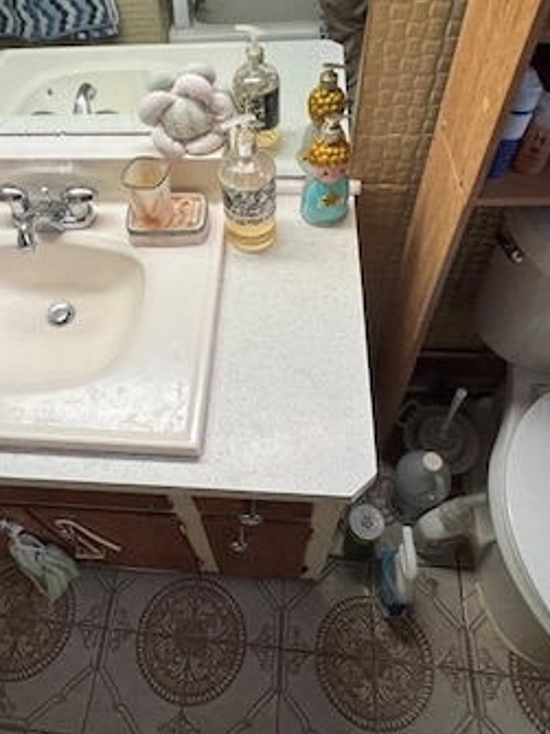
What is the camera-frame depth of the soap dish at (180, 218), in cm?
85.2
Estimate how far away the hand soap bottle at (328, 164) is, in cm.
82.3
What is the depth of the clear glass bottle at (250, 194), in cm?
79.1
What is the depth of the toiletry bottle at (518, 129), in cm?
65.6
